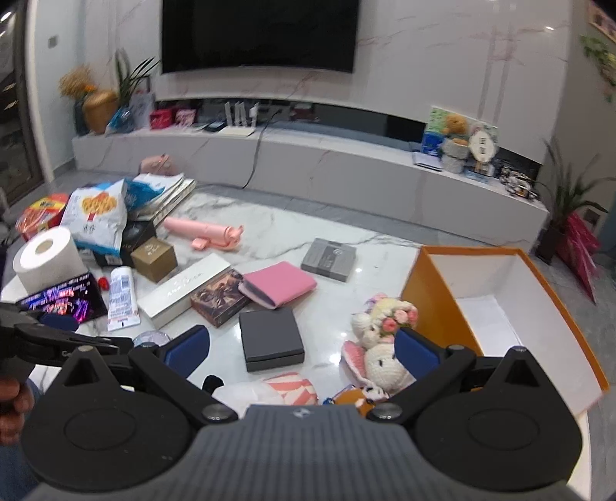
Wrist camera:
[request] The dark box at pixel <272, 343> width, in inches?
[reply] 2.9 in
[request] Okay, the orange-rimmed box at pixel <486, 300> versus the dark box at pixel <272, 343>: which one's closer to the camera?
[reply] the dark box
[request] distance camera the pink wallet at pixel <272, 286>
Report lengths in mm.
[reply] 426 mm
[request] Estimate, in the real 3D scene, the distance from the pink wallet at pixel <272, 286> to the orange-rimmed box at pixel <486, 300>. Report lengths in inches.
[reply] 15.0 in
